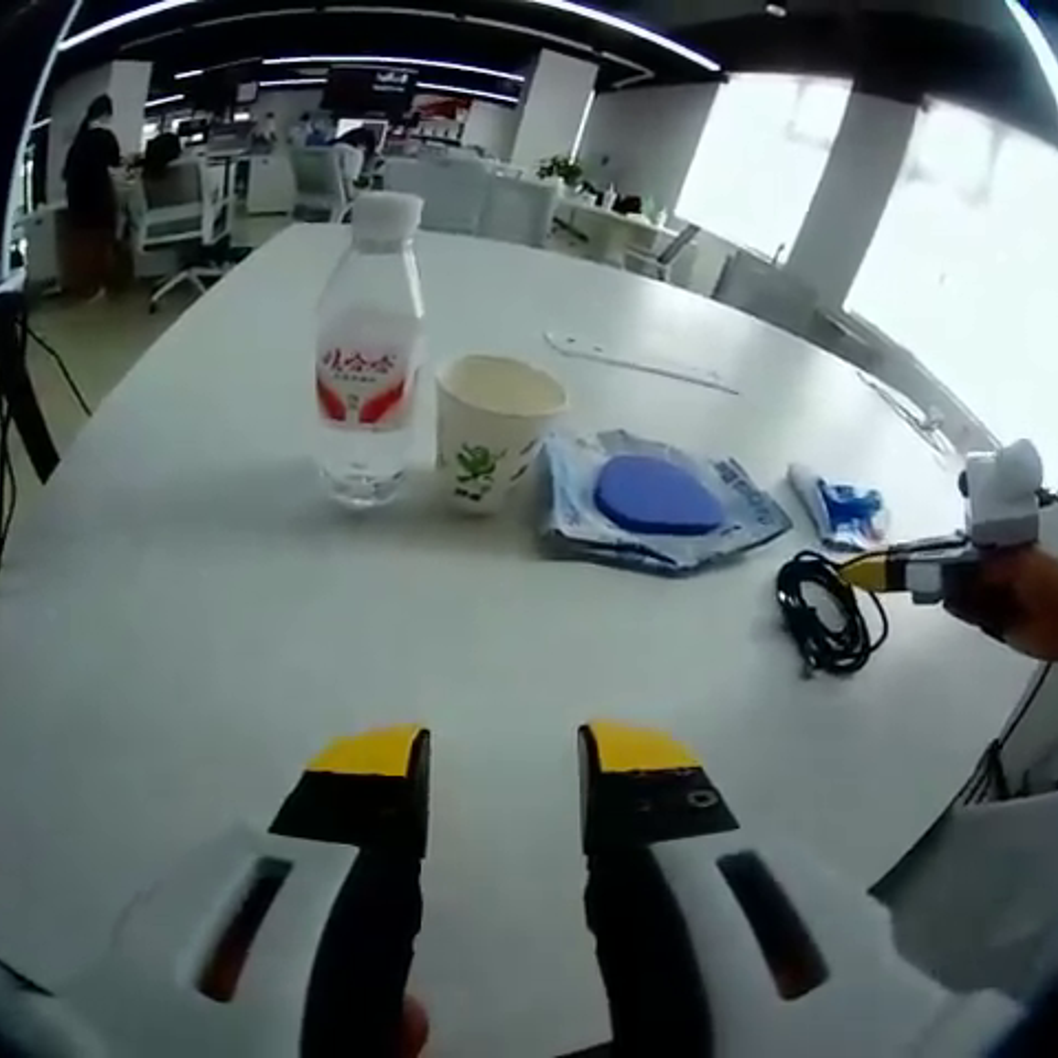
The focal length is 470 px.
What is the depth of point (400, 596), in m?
0.236
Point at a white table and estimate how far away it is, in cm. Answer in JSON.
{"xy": [184, 640], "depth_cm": 18.4}
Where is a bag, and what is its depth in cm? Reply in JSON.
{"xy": [651, 499], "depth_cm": 32.4}
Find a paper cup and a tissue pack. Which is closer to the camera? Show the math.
Paper cup: pixel (497, 433), depth ≈ 24.4 cm
Tissue pack: pixel (840, 505), depth ≈ 38.9 cm
Compare the depths: 24.4 < 38.9
Closer: paper cup
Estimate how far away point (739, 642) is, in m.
0.264
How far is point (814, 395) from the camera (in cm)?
74.4
